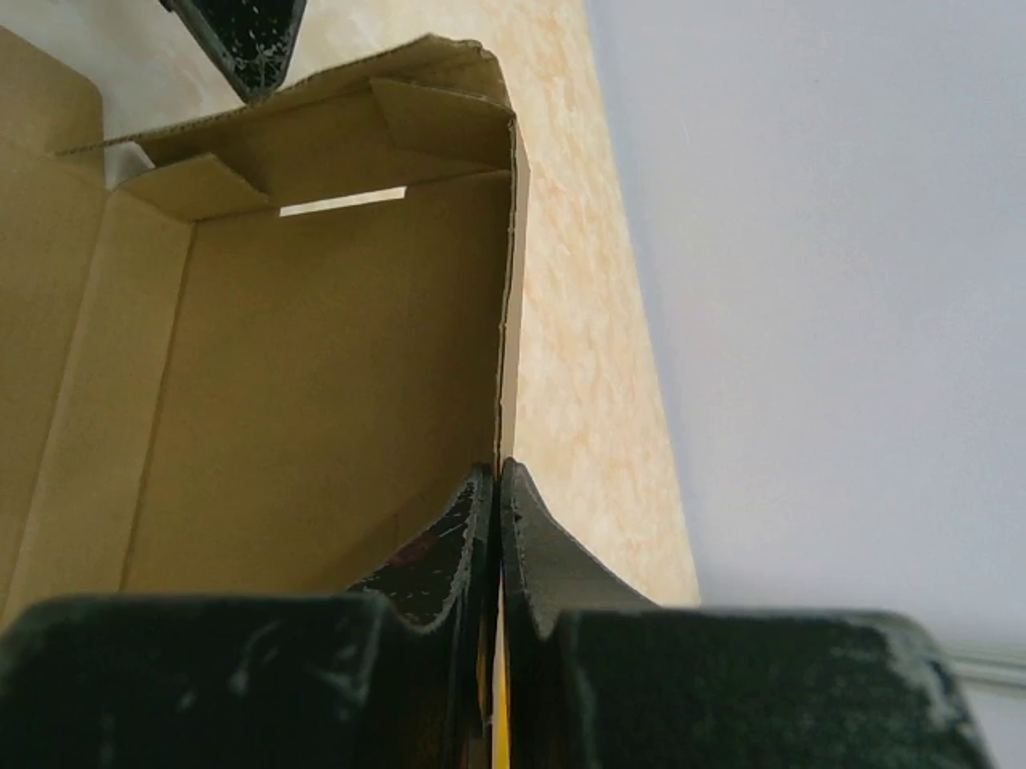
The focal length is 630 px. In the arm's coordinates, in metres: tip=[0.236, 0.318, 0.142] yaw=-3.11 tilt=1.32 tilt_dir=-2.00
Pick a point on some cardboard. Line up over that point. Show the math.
Cardboard: pixel (250, 393)
Spot straight below the gripper: (297, 478)
Offset right in the image ≈ -0.001 m
Offset up in the image ≈ 0.027 m
Image right, in the arm's axes = (cos(yaw), sin(yaw)) = (cos(-3.11), sin(-3.11)) = (-1.000, -0.032)
Image up, in the arm's axes = (-sin(yaw), cos(yaw)) = (0.032, -1.000)
Move = offset right · image right + offset up · image up = -0.001 · (-1.000, -0.032) + 0.027 · (0.032, -1.000) = (0.002, -0.027) m
Goal = tip + move = (0.236, 0.318) + (0.002, -0.027) = (0.238, 0.291) m
Length of the move = √(0.002² + (-0.027)²) = 0.027 m
Lined up to begin with (within 0.02 m)? 0.027 ≥ 0.02, so no
